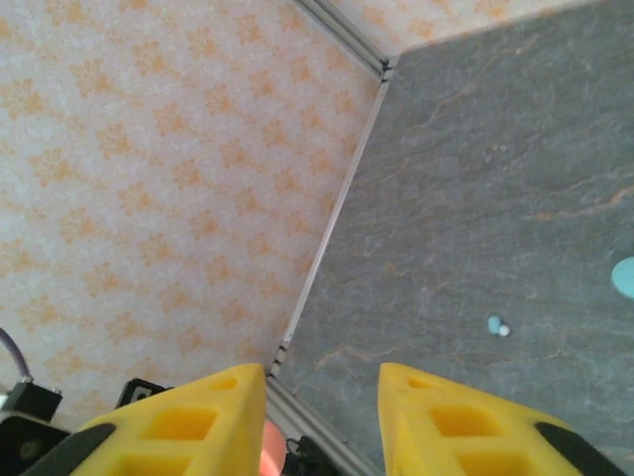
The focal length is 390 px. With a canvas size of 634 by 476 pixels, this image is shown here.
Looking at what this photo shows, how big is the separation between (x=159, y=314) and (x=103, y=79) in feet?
1.297

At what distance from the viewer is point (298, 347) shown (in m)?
0.737

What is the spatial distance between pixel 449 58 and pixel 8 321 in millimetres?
831

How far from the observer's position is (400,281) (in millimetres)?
610

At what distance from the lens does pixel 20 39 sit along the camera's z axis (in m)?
0.518

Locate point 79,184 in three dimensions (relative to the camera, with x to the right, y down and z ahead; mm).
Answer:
(-368, -76, 585)

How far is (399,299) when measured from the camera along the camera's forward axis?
23.56 inches

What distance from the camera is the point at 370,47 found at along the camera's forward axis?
831 millimetres

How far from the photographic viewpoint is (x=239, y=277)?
77.2 centimetres

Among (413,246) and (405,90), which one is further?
(405,90)

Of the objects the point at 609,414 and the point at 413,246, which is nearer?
the point at 609,414

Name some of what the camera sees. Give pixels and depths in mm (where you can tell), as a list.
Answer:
- closed teal oval case (624, 276)
- light teal earbud (495, 325): 472 mm

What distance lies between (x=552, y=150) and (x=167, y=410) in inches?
21.96

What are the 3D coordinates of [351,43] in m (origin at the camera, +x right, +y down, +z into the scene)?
(0.063, -0.401, 0.807)

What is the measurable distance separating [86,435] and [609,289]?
0.484m

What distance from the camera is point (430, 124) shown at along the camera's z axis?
0.675m

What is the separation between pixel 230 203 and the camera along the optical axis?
73.5cm

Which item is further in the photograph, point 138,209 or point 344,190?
point 344,190
